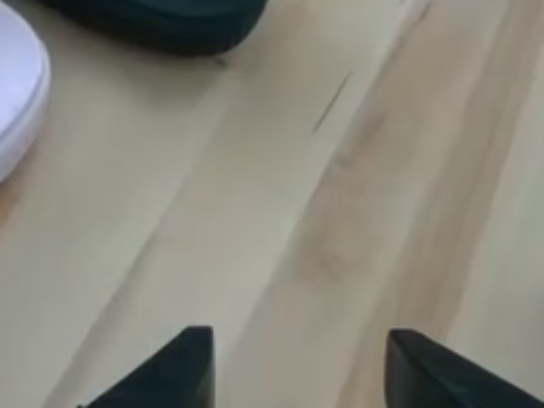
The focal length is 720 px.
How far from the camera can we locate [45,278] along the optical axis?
0.27 meters

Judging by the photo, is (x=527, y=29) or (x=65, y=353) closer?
(x=65, y=353)

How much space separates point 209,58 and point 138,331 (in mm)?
129

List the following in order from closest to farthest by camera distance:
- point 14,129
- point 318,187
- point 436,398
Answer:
point 436,398 → point 14,129 → point 318,187

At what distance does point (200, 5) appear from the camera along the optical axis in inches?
11.43

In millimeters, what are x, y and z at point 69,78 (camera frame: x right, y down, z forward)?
(-85, -52, 298)

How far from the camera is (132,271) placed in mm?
283

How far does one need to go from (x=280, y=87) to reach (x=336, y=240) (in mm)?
76

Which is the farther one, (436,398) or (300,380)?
(300,380)

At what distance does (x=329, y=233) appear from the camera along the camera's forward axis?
328mm

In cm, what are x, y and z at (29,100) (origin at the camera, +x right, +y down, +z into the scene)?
(-8.2, -3.5, 24.0)

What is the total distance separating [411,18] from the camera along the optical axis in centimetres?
35.9

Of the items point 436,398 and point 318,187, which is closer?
point 436,398

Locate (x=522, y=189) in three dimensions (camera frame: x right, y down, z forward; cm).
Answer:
(11.8, -0.7, 34.6)

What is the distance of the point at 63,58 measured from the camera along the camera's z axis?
11.78 inches

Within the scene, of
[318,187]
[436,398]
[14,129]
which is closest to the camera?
[436,398]

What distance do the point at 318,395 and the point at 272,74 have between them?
14.7cm

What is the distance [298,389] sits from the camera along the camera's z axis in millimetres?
299

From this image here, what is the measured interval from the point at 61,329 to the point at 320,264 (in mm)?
118

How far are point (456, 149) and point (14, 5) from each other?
0.678 feet

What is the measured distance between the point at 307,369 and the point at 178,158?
10.5 centimetres

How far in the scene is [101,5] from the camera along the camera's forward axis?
0.923ft

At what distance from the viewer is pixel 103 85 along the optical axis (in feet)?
1.00
